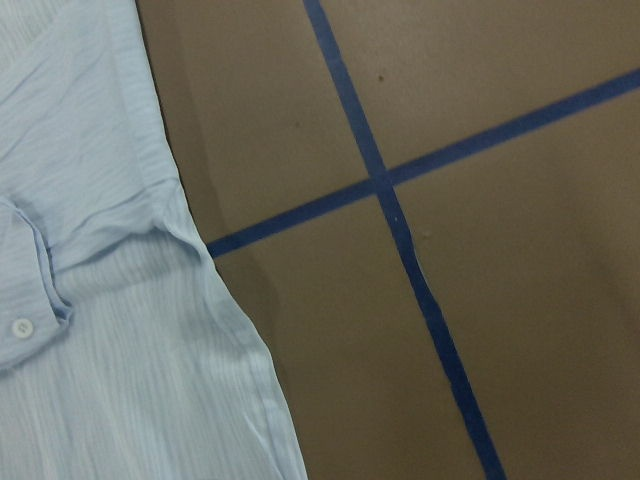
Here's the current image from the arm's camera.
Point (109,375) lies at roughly 27.8 cm from the camera.
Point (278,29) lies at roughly 28.2 cm from the camera.
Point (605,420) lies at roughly 21.9 cm from the camera.
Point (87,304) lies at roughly 28.5 cm from the camera.
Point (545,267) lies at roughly 23.3 cm from the camera.
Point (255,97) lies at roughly 28.0 cm from the camera.
